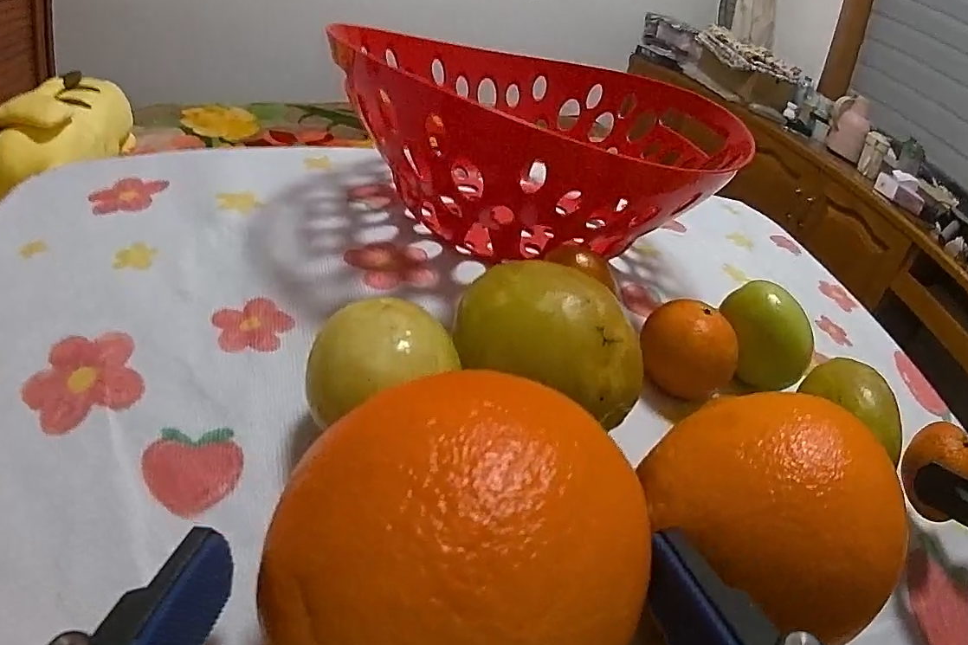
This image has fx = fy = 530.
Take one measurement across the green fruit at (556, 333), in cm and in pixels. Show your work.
Physical size ≈ 6.4 cm
Opposite edges: (463, 293), (642, 371)
Apparent size = √((642 − 463)² + (371 − 293)²) = 195 px
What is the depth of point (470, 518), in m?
0.076
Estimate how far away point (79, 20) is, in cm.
132.5
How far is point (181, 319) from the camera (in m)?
0.207
